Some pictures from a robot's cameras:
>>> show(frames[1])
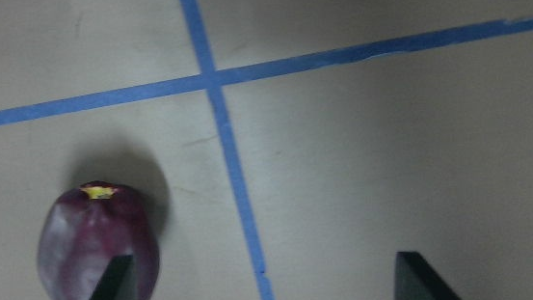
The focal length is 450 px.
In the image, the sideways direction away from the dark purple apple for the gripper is right.
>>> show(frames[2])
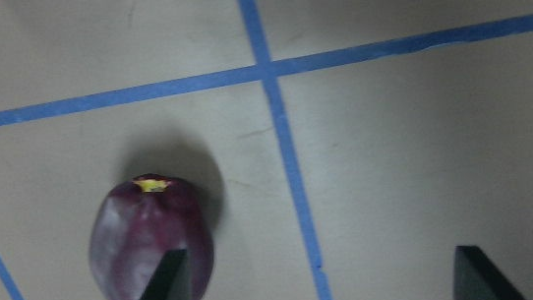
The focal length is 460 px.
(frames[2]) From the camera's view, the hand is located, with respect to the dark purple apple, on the right.
